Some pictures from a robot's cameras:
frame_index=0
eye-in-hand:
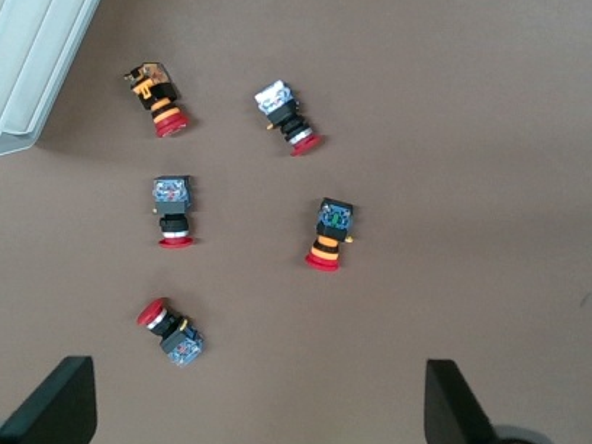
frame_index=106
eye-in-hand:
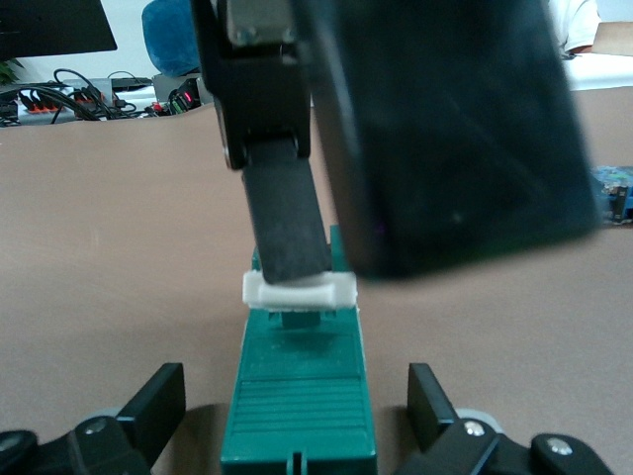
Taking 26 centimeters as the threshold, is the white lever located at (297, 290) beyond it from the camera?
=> no
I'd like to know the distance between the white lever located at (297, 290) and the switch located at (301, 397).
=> 3.3 centimeters
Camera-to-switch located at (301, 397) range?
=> 11.9 centimeters
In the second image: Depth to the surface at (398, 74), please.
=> 6.3 centimeters
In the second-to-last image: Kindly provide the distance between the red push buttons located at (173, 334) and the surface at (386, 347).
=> 24.9 centimeters
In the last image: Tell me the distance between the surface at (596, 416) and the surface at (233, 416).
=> 13.3 centimeters
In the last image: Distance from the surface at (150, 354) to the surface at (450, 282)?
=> 16.1 centimeters
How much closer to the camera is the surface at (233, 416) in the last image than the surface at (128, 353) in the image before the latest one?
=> 57.8 centimeters
